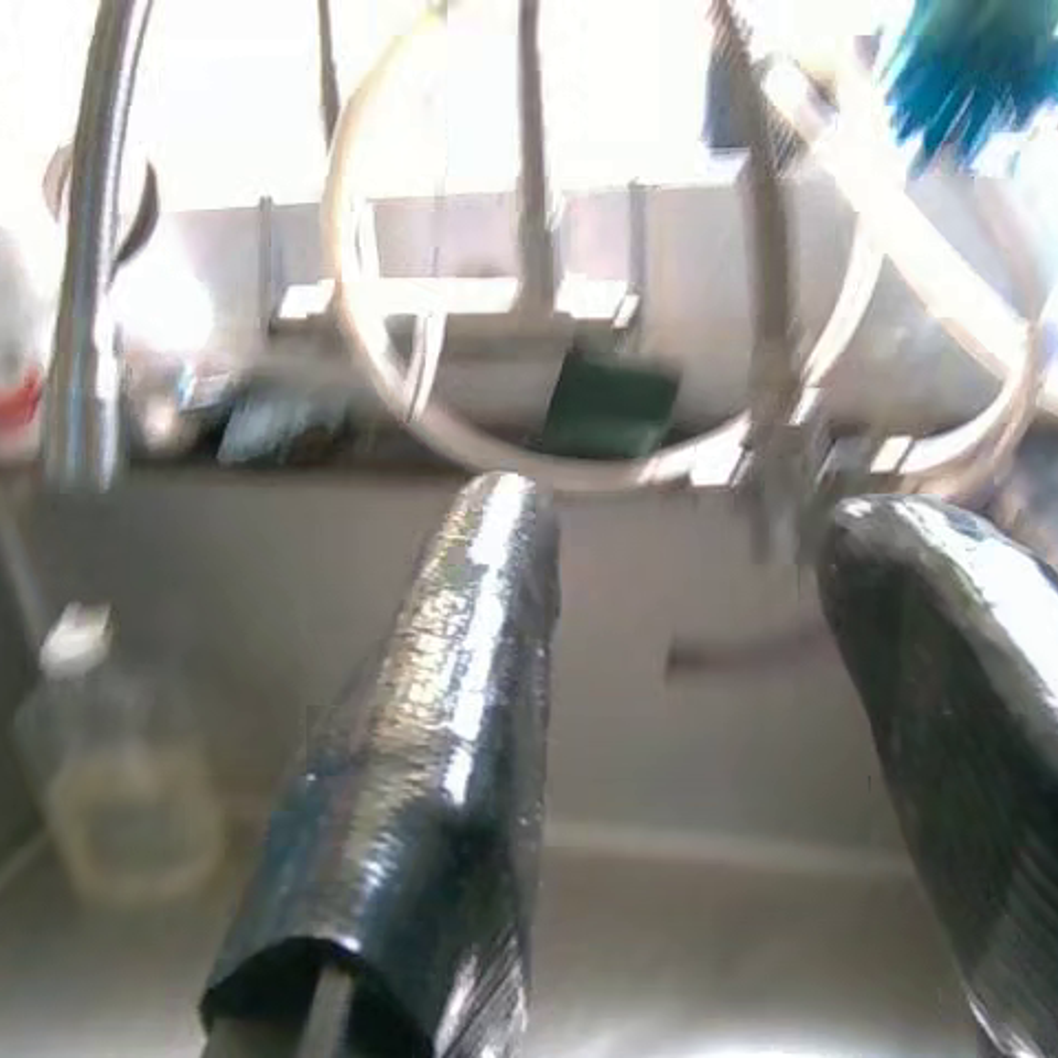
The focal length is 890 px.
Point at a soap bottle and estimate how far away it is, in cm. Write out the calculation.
Pixel: (111, 748)
Opposite edges: (33, 786), (194, 727)
Apparent span = sqrt((194 - 33)^2 + (786 - 727)^2) = 171 px
True span: about 8.7 cm
Distance from the camera = focal length * true span / apparent span = 890 * 8.7 / 171 = 45.3 cm
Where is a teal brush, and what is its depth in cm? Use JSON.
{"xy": [977, 67], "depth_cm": 25.4}
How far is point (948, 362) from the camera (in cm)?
39.4
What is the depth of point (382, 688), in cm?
6.1
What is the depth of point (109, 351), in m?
0.270
